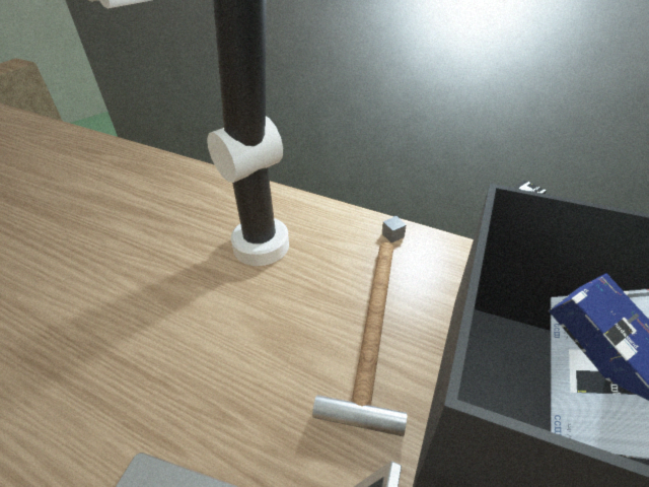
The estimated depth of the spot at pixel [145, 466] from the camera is 46.9 centimeters.
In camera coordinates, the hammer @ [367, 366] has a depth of 54.1 centimeters.
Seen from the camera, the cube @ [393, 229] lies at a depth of 73.5 centimeters.
